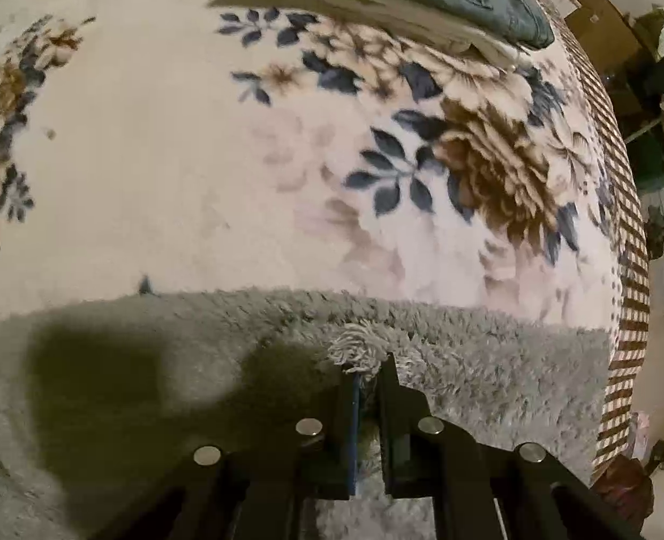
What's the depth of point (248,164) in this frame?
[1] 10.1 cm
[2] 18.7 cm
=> [2]
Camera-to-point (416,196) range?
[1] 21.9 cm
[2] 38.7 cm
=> [1]
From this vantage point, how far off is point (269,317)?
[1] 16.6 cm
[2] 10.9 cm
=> [1]
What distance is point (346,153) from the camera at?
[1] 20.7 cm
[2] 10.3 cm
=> [1]
